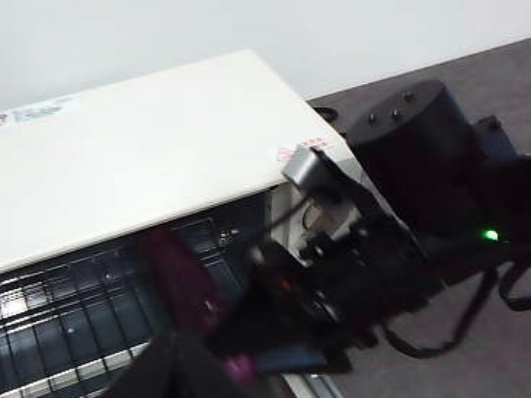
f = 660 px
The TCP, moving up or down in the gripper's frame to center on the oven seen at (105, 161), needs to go 2.8 inches down.
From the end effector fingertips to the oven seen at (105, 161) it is 16.8 inches.
